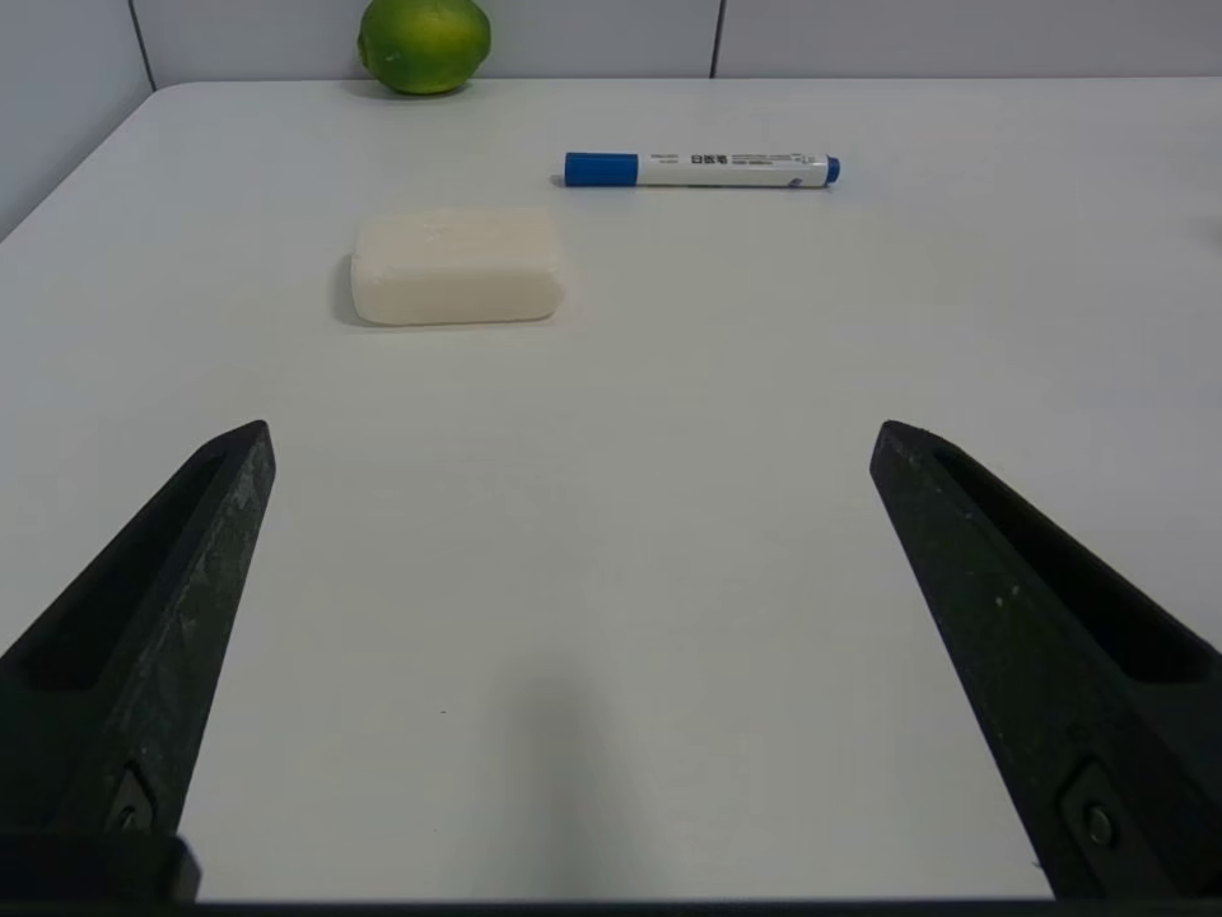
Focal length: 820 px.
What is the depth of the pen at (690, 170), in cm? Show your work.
True size: about 14.3 cm
Endpoints: (563, 170), (838, 170)
Size in pixels = 838 - 563 = 275 px
Depth = focal length * true size / size in pixels = 820 * 14.3 / 275 = 42.6 cm
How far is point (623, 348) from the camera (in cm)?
32.0
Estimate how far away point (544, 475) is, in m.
0.264
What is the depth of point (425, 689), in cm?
20.4
